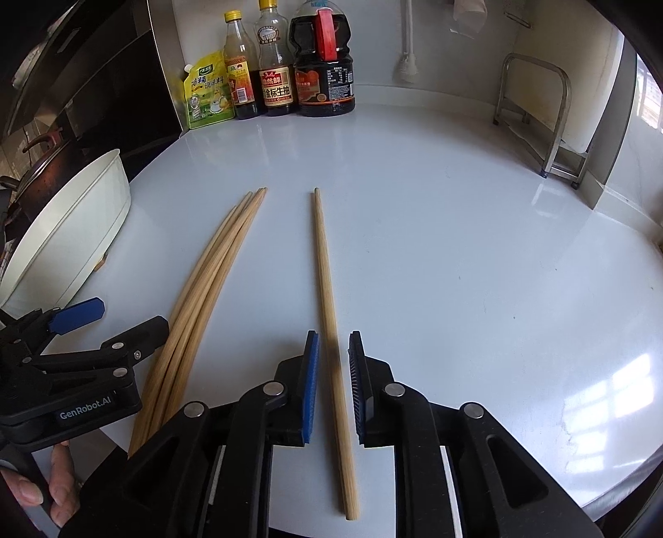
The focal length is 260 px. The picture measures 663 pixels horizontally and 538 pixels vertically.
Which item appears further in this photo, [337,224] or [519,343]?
[337,224]

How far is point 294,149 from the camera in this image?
28.7 centimetres

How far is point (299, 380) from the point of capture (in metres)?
0.08

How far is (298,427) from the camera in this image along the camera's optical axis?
0.07 m

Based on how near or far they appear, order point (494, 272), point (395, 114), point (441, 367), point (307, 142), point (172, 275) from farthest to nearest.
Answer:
point (395, 114)
point (307, 142)
point (172, 275)
point (494, 272)
point (441, 367)

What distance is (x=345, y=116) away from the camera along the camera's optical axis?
35.5cm

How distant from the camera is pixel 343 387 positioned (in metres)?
0.12

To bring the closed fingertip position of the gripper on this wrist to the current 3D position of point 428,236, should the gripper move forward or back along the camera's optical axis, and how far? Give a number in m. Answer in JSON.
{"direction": "forward", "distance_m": 0.053}

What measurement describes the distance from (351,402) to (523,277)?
6.09 inches

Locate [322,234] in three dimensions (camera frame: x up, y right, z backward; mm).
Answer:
(35, -8, -186)

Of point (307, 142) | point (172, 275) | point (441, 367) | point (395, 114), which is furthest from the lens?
point (395, 114)

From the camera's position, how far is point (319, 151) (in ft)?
0.91

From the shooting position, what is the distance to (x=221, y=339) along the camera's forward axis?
14.5 cm

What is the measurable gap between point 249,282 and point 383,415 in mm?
128

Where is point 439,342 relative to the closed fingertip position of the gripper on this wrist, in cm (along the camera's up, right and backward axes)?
(0.2, 5.9, -0.5)

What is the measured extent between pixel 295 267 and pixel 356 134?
23.7 cm

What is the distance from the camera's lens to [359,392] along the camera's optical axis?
7.9 centimetres

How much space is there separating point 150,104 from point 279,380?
2.133ft

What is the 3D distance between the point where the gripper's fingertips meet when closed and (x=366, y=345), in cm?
1.9

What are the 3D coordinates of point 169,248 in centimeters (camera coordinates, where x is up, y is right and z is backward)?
(3.2, -15.1, -19.9)

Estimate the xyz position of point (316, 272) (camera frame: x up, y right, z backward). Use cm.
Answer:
(0.7, -1.1, -17.0)

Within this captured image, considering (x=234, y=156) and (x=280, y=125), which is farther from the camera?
(x=280, y=125)

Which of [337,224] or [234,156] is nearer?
[337,224]

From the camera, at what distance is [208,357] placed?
13.8 cm

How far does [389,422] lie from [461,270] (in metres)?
0.13

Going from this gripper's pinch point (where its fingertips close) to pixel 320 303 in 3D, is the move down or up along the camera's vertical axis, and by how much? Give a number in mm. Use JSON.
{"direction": "up", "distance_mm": 24}

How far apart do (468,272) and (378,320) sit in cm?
7.6
